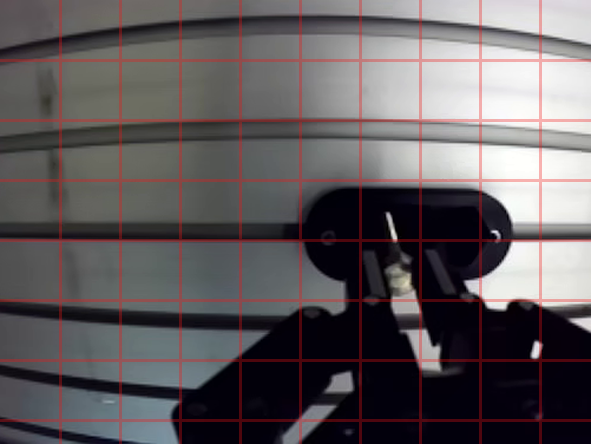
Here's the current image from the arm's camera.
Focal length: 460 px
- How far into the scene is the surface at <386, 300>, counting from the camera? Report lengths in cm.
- 13.8 centimeters
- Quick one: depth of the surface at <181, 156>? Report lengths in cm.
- 21.4 centimeters
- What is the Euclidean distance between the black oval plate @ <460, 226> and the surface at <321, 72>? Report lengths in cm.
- 9.8 centimeters
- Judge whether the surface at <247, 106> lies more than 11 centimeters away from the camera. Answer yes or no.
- yes
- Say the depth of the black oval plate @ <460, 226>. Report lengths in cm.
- 20.7 centimeters
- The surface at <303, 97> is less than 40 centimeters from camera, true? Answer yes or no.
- yes
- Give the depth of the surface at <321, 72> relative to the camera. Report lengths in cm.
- 20.2 centimeters
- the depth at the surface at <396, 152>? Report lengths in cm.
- 21.1 centimeters
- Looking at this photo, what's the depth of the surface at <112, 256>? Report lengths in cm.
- 22.9 centimeters
